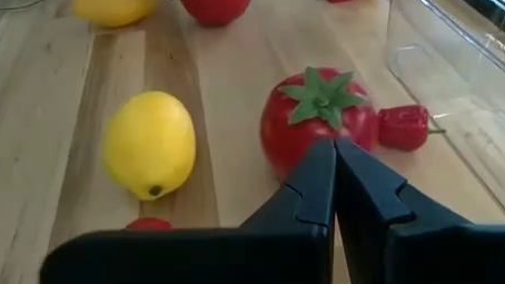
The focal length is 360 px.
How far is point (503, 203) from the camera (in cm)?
22.5
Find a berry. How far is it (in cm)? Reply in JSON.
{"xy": [403, 126], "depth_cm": 24.3}
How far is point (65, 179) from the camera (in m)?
0.218
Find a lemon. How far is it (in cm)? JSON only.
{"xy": [150, 140], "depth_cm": 19.4}
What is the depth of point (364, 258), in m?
0.073
